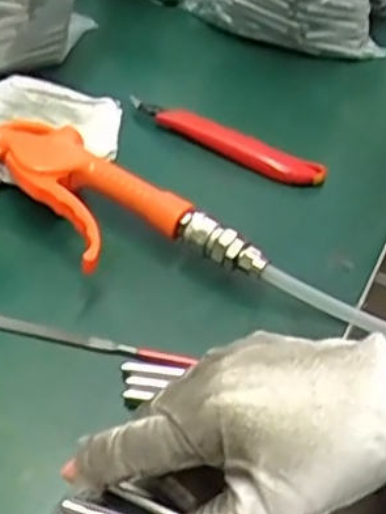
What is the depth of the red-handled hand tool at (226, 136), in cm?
50.8
